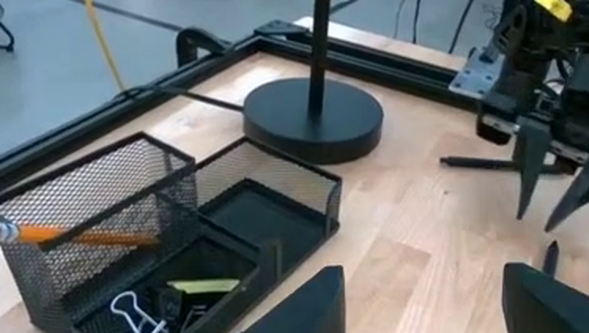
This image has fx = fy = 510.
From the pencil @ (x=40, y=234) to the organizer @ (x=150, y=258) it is 4 in.
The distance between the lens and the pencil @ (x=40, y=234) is 11 in.
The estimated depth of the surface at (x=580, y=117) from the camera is 16 in.
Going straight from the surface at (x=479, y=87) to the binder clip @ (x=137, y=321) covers 20 in.
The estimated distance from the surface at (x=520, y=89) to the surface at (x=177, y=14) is 124 in.
